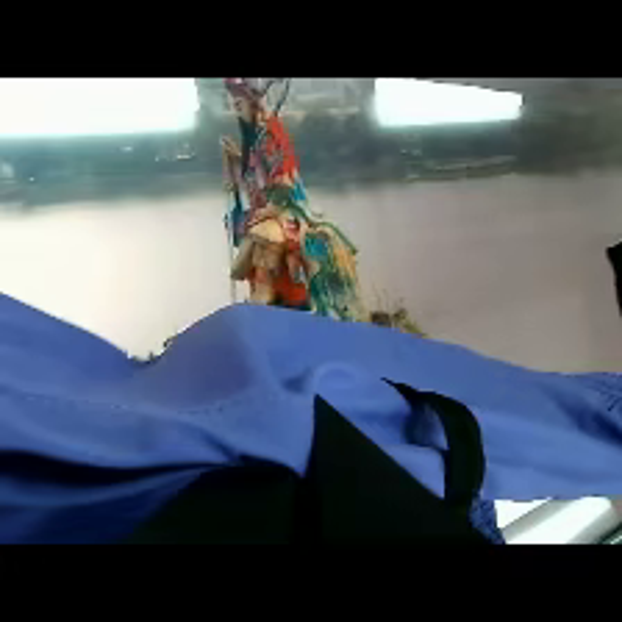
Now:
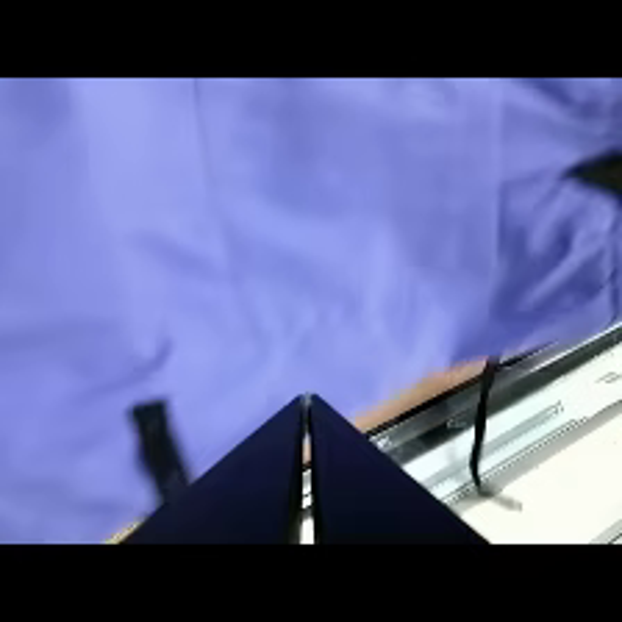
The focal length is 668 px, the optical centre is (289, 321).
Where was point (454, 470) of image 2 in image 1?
out of view
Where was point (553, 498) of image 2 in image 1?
out of view
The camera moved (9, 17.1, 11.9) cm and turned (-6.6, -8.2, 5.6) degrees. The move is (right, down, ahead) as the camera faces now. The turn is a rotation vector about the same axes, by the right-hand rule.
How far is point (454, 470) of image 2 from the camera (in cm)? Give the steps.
Match in image 1: out of view, so can't triangulate
Depth ≈ 39.1 cm
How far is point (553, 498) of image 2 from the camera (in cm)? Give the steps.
Match in image 1: out of view, so can't triangulate
Depth ≈ 42.8 cm
